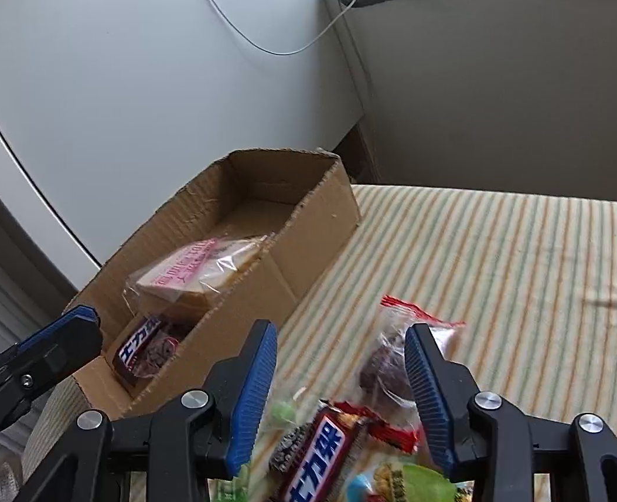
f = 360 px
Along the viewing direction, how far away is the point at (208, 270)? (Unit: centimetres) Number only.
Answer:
25.2
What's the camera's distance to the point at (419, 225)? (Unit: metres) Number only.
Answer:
0.279
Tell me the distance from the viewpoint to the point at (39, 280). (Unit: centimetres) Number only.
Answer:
41.0
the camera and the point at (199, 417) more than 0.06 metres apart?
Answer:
yes
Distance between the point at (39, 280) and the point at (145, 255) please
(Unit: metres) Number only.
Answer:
0.240
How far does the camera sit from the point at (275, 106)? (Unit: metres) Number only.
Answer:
0.562
